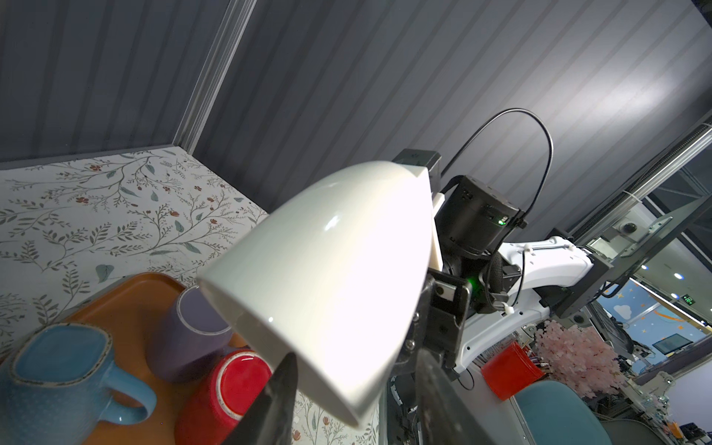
Q: Which way should the purple mug located at x=191, y=337 slide to get closer to the centre of the photo, right or left?
A: right
Q: If the purple mug located at x=191, y=337 and the blue mug located at x=60, y=377 traded places, would the purple mug located at x=191, y=337 end up to the right or left of the blue mug located at x=60, y=377?
A: left
Q: If a depth cutoff kept only the closer of the blue mug located at x=60, y=377 and the purple mug located at x=191, y=337, would the blue mug located at x=60, y=377 be kept?
A: yes
